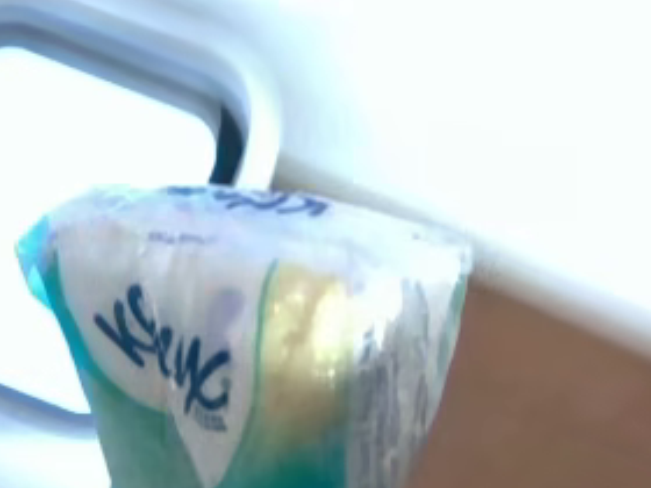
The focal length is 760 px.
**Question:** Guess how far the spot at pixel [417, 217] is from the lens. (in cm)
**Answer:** 26.1

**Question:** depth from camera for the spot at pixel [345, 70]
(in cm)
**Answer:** 23.2

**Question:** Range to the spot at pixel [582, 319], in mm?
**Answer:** 282

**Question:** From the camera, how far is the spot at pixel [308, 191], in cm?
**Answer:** 26.9

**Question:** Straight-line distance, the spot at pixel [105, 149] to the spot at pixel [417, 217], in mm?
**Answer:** 121

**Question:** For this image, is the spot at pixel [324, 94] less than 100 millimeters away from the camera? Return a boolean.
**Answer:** False

